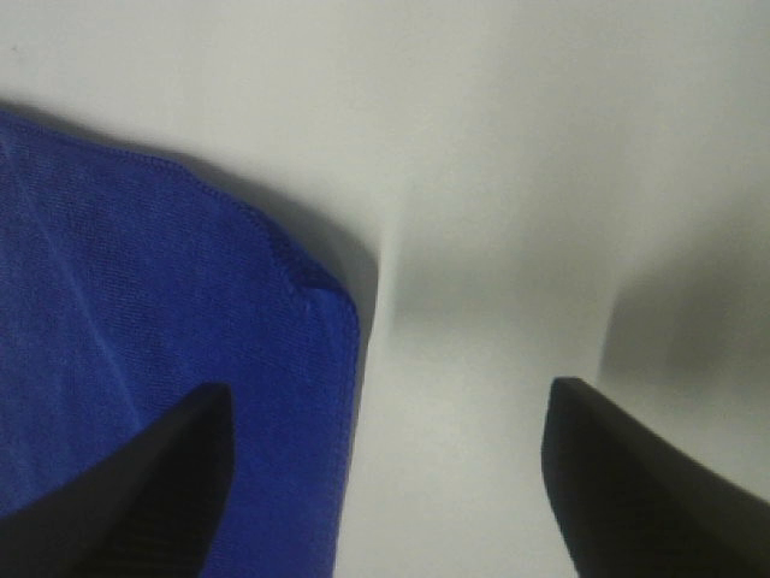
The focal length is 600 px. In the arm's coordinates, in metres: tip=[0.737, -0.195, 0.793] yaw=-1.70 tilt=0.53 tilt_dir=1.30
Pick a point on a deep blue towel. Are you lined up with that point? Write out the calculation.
Deep blue towel: at (148, 288)
Spot straight below the gripper: (468, 343)
Error right in the image: about -0.109 m
Error up in the image: about -0.001 m
Image right, in the arm's axes = (cos(yaw), sin(yaw)) = (cos(-1.70), sin(-1.70)) = (-0.129, -0.992)
Image up, in the arm's axes = (-sin(yaw), cos(yaw)) = (0.992, -0.129)
Move = error right * image right + error up * image up = -0.109 * (-0.129, -0.992) + (-0.001) * (0.992, -0.129) = (0.013, 0.108) m
New position = tip + move = (0.737, -0.195) + (0.013, 0.108) = (0.750, -0.087) m
Distance to move = sqrt(0.013^2 + 0.108^2) = 0.109 m
Lined up (within 0.02 m)? 0.109 >= 0.02, so no
